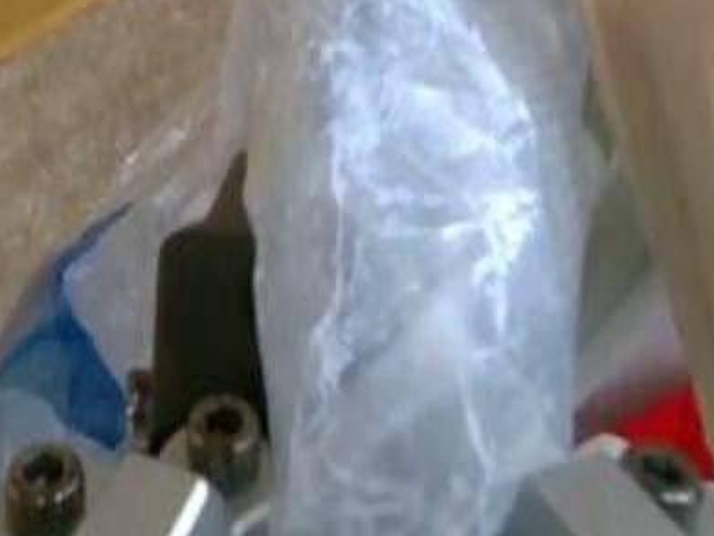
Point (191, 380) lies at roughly 0.11 m from the camera.
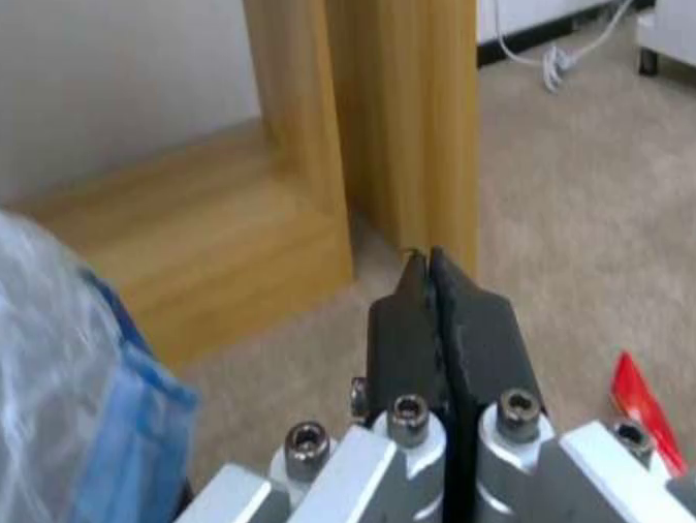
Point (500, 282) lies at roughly 0.76 m from the camera.
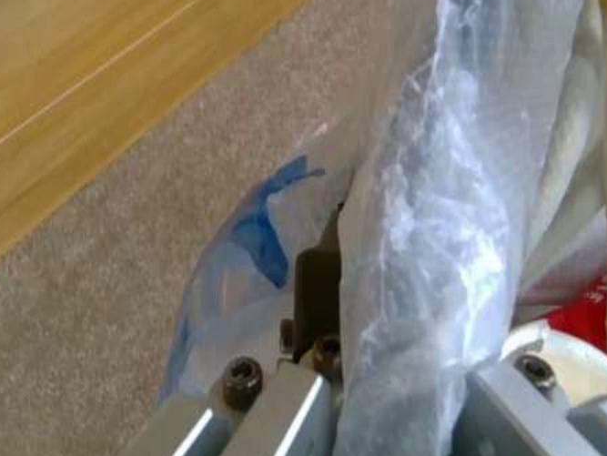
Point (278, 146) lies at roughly 0.51 m from the camera.
